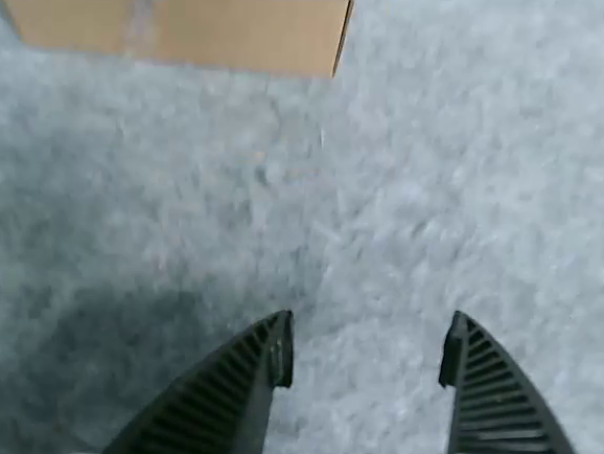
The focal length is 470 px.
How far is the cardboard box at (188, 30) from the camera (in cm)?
21.5
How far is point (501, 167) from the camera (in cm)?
23.9
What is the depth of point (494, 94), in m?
0.26
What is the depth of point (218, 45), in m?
0.23
